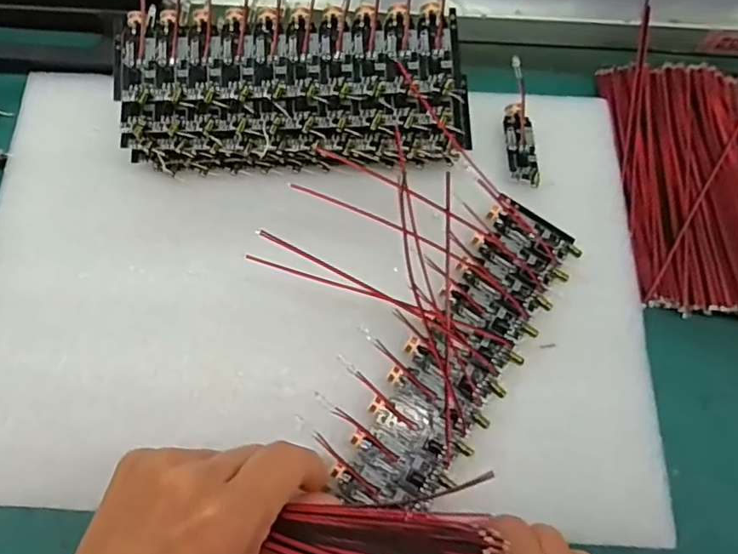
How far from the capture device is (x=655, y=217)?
322mm

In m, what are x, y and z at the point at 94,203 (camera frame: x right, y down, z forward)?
(-0.140, -0.037, 0.285)

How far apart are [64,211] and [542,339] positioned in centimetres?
24.1

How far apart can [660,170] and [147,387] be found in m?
0.277

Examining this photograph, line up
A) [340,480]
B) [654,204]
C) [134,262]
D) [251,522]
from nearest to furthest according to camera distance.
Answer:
[251,522] → [340,480] → [134,262] → [654,204]

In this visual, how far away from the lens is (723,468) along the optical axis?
0.300 m

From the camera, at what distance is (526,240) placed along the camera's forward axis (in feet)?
0.994

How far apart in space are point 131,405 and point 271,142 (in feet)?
0.449

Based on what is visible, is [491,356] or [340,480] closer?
[340,480]

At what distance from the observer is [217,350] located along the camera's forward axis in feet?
0.892

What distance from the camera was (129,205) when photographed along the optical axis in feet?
0.941

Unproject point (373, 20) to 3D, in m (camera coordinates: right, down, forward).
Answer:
(0.001, -0.124, 0.282)

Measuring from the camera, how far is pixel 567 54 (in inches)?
14.02

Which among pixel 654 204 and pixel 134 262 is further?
pixel 654 204

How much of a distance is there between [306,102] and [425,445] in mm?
164

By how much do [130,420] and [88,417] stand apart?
0.062 feet

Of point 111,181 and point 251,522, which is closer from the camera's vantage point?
point 251,522

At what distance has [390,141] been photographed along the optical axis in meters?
0.287

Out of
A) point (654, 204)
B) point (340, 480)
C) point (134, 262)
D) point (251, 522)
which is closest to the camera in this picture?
point (251, 522)

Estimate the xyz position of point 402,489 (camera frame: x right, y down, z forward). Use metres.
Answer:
(0.012, 0.088, 0.260)

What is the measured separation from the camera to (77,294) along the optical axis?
0.887ft

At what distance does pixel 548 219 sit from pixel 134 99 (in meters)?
0.211

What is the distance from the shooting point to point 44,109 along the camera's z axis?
0.956ft
